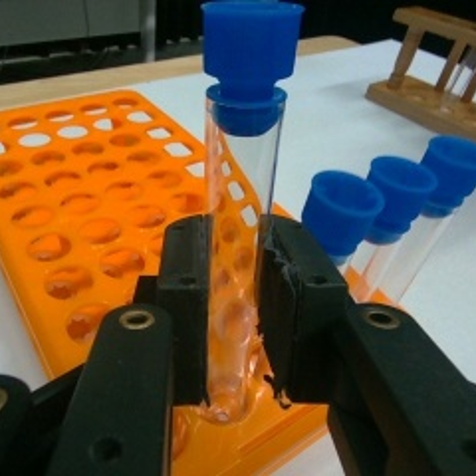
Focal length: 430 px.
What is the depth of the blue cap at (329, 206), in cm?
9.1
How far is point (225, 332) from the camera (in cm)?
9.1
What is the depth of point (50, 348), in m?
0.143
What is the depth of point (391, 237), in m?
0.113
